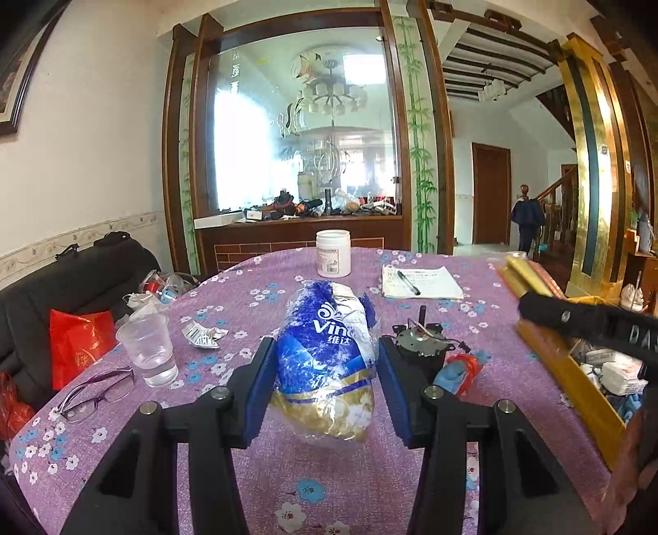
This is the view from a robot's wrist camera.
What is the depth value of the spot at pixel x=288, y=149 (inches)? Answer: 54.5 in
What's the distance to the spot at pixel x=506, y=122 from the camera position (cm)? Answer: 342.0 cm
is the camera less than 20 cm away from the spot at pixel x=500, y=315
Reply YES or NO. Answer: NO
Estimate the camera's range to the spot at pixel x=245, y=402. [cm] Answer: 7.4 cm
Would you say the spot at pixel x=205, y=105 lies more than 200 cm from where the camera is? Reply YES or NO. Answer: NO
